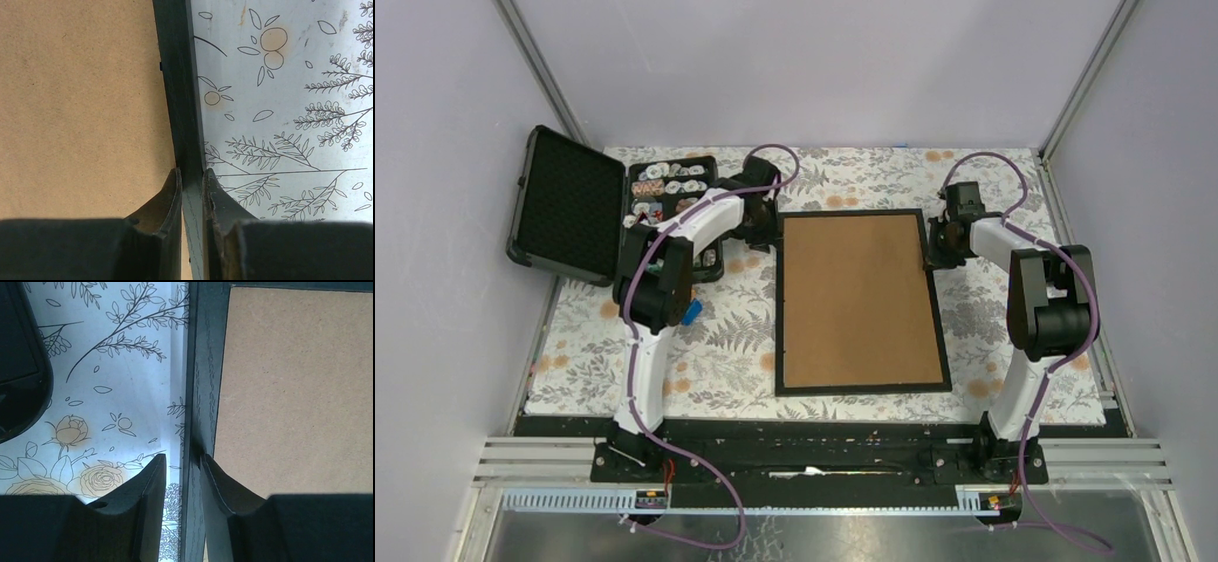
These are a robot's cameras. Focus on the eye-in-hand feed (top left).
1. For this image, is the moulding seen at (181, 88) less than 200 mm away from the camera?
Yep
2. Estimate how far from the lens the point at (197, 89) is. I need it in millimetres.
133 mm
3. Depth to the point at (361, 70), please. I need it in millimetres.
119 mm
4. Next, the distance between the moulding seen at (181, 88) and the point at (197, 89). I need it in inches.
0.4 in
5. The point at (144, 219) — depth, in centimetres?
7.7 cm
